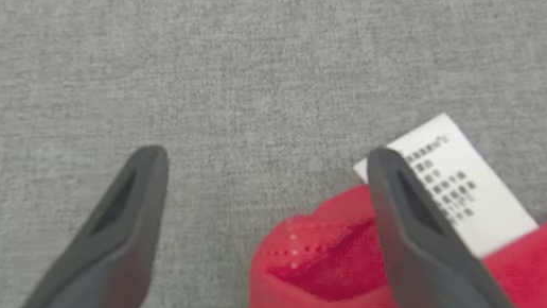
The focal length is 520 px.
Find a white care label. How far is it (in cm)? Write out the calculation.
Position in the image: (466, 185)
Edge pixels: (416, 127), (509, 243)
Apparent size = sqrt((509 - 416)^2 + (243 - 127)^2) = 149 px
Real size ≈ 3.2 cm
Distance from the camera = focal length * real size / apparent size = 520 * 3.2 / 149 = 11.2 cm
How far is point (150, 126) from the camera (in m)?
0.141
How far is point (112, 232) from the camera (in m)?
0.080
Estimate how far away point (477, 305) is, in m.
0.069
